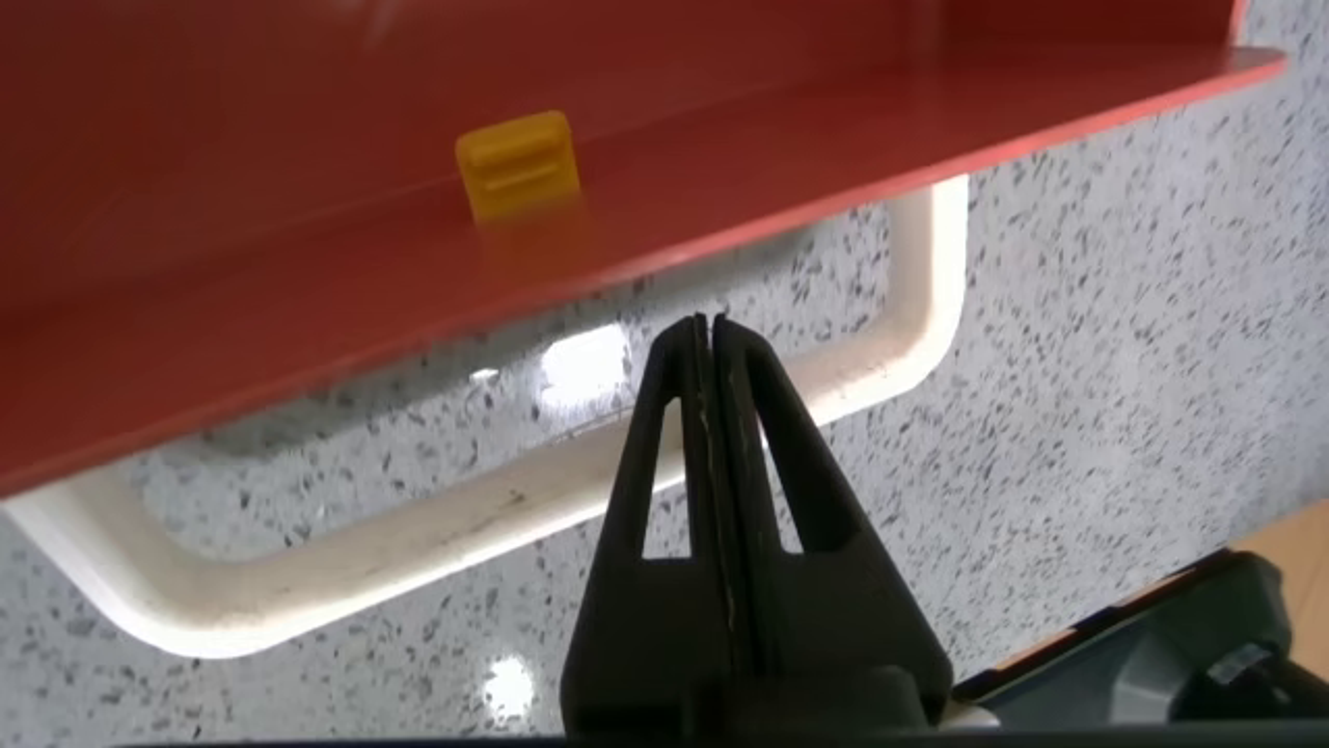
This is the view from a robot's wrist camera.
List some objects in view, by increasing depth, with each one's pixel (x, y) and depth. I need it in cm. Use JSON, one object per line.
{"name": "yellow plastic block", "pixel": [507, 169], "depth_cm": 10.4}
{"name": "red shelf", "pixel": [219, 210], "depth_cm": 11.5}

